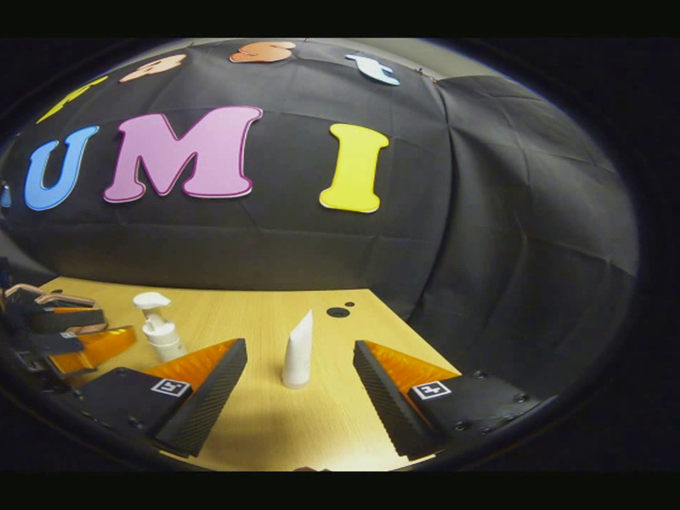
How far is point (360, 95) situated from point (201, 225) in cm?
57.9

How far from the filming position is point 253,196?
45.6cm

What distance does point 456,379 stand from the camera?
0.080 m

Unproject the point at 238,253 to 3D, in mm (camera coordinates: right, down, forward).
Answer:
(-240, -4, 497)

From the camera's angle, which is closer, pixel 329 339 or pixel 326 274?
pixel 329 339

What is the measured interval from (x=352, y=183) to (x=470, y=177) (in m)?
0.460

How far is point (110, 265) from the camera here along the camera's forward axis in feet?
1.212

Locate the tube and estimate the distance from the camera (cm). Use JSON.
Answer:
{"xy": [298, 351], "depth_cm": 23.5}

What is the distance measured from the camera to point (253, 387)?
0.251m

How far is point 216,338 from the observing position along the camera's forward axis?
34.8 cm

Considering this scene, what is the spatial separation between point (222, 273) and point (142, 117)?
51.3cm

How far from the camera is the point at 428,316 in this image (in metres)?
0.759

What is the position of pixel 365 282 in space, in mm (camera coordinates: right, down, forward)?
(77, 92, 670)

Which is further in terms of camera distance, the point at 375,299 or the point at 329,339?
the point at 375,299

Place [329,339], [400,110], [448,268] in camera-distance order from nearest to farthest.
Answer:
[329,339] < [400,110] < [448,268]

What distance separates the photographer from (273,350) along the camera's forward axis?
347 mm

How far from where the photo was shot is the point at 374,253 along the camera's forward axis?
2.097ft

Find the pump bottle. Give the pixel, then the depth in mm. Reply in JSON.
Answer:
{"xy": [160, 329], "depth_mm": 188}

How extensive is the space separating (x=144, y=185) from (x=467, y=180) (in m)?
0.940
